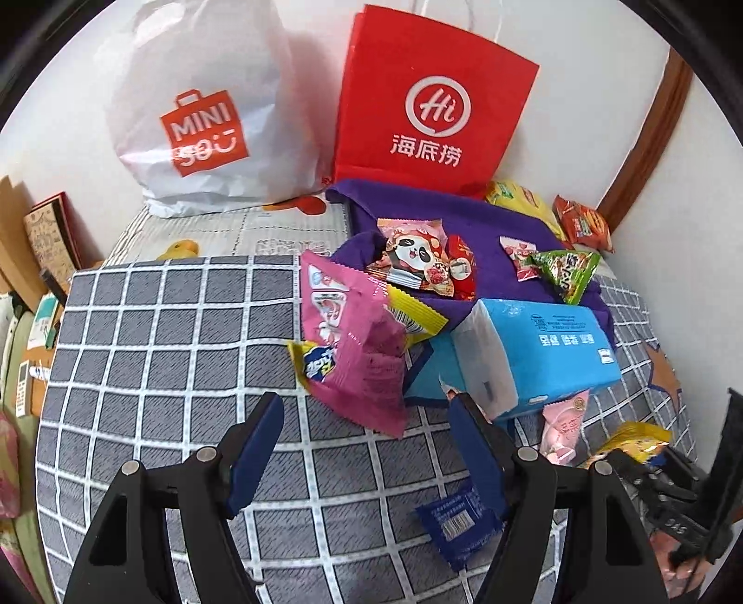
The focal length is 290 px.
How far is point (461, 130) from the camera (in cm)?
29.3
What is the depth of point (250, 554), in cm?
11.8
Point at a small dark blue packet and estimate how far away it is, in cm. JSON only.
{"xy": [460, 525], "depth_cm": 14.0}
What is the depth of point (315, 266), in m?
0.174
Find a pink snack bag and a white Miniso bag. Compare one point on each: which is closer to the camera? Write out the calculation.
Pink snack bag: at (349, 365), depth ≈ 15.9 cm
White Miniso bag: at (207, 120), depth ≈ 20.6 cm
Depths: 15.9 < 20.6
Answer: pink snack bag
